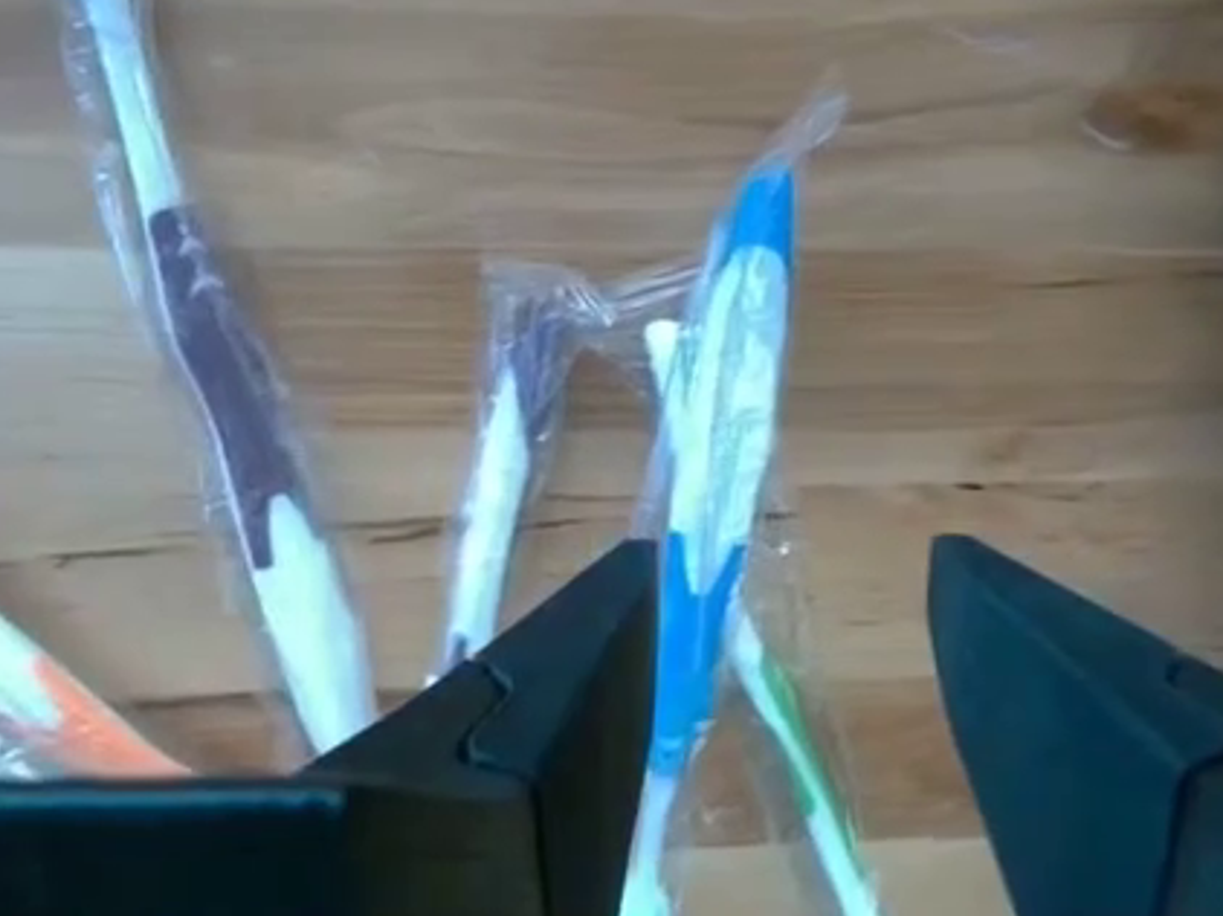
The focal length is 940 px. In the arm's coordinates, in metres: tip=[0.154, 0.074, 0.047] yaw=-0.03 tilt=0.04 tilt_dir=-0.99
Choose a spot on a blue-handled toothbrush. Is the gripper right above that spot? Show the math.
Blue-handled toothbrush: pixel (717, 439)
Where the gripper would land: (778, 408)
Error right in the image ≈ -0.011 m
Error up in the image ≈ -0.004 m
Image right, in the arm's axes = (cos(yaw), sin(yaw)) = (cos(-0.03), sin(-0.03)) = (1.000, -0.030)
Image up, in the arm's axes = (-sin(yaw), cos(yaw)) = (0.030, 1.000)
Move = error right × image right + error up × image up = -0.011 × (1.000, -0.030) + (-0.004) × (0.030, 1.000) = (-0.011, -0.004) m
Target = tip + move = (0.154, 0.074) + (-0.011, -0.004) = (0.143, 0.070) m
Length of the move = √((-0.011)² + (-0.004)²) = 0.012 m
Lined up (within 0.02 m)? 0.012 < 0.02, so yes
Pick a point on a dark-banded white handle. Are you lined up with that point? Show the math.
Dark-banded white handle: pixel (213, 381)
Where the gripper would land: (778, 408)
Error right in the image ≈ -0.098 m
Error up in the image ≈ 0.001 m
Image right, in the arm's axes = (cos(yaw), sin(yaw)) = (cos(-0.03), sin(-0.03)) = (1.000, -0.030)
Image up, in the arm's axes = (-sin(yaw), cos(yaw)) = (0.030, 1.000)
Move = error right × image right + error up × image up = -0.098 × (1.000, -0.030) + 0.001 × (0.030, 1.000) = (-0.098, 0.004) m
Target = tip + move = (0.154, 0.074) + (-0.098, 0.004) = (0.056, 0.078) m
Length of the move = √((-0.098)² + 0.004²) = 0.098 m
Lined up (within 0.02 m)? 0.098 ≥ 0.02, so no
